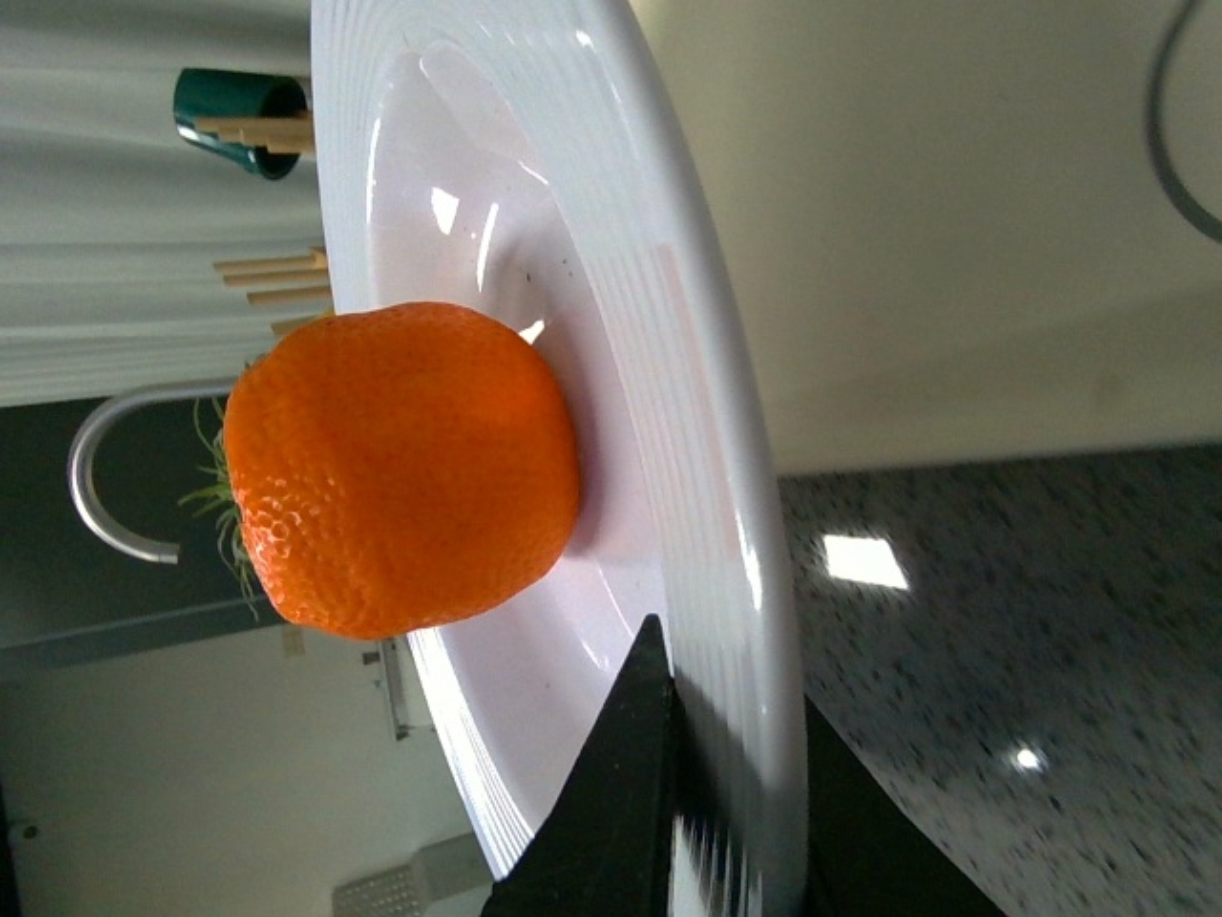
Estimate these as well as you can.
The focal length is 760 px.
Quick one: in the image, is the orange at x=401, y=444 down or up from the plate at x=506, y=172?
Answer: down
Would the orange at x=401, y=444 turn out too wide for fingers spreading to 4 cm? Return a boolean.
Answer: True
